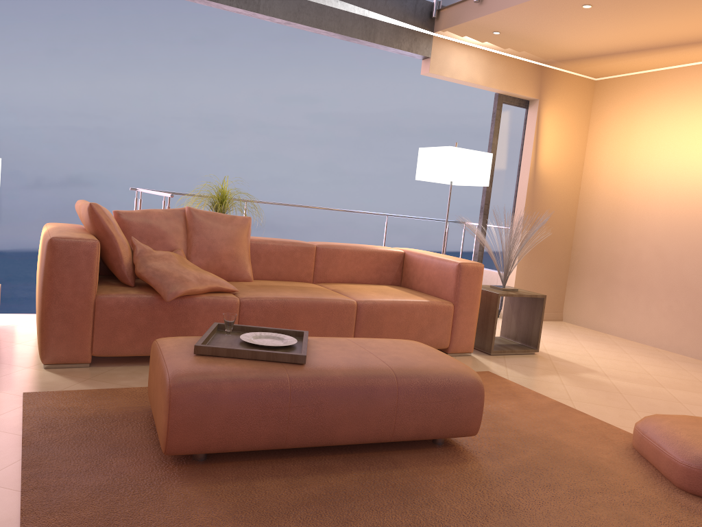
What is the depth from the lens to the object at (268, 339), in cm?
255.2
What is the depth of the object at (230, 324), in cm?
261.4
